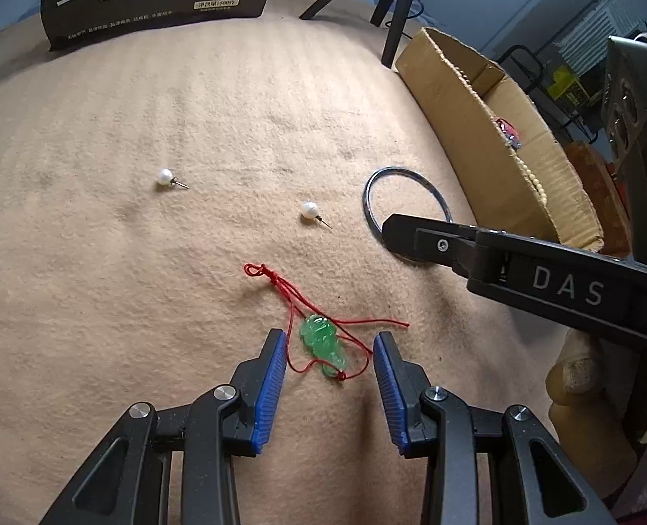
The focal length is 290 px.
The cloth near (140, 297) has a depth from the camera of one hundred eleven millimetres.
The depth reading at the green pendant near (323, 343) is one hundred thirty-four millimetres.
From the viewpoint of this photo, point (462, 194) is two hundred thirteen millimetres away.
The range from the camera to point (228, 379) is one hundred fourteen millimetres.
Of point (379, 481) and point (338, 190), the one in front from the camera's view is point (379, 481).
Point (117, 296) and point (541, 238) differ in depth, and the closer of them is point (117, 296).
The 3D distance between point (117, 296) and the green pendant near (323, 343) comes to one hundred one millimetres.
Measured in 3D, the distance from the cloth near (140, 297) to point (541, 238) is two hundred thirty millimetres.
